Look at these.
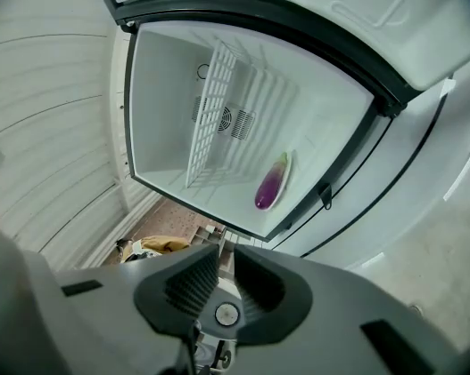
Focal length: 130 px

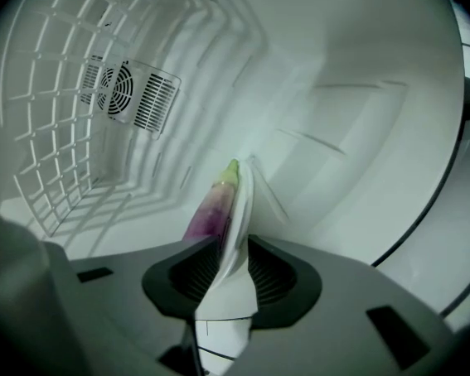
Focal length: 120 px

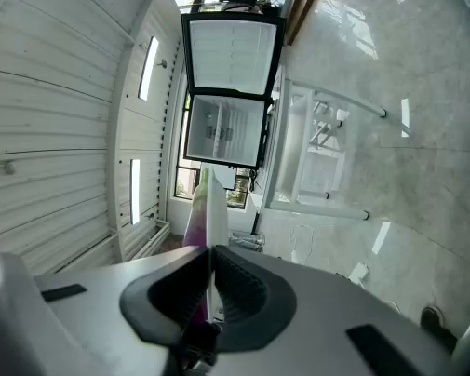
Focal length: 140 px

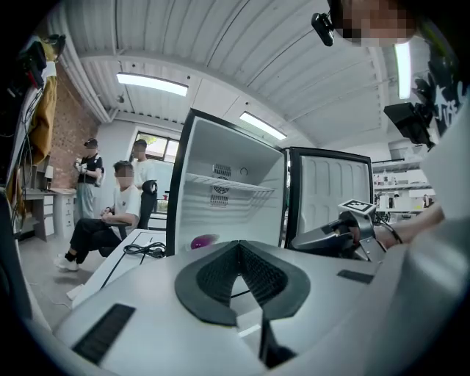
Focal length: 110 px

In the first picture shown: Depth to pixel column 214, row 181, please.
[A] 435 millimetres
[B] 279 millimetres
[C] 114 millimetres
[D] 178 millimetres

A

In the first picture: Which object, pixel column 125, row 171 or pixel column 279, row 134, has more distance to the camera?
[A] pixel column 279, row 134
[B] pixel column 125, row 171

B

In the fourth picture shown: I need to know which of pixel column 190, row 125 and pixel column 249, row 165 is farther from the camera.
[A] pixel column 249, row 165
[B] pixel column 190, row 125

A

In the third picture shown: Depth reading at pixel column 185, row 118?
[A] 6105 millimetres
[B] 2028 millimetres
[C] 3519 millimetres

C

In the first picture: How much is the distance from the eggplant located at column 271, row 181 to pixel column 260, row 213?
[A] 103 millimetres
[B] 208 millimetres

A

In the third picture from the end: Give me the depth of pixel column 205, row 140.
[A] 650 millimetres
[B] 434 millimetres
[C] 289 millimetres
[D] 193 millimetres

D

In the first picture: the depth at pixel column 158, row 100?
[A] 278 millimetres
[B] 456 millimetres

A

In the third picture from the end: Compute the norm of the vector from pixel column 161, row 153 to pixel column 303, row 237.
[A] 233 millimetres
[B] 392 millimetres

A

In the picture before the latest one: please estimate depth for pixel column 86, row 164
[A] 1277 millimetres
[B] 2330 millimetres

A

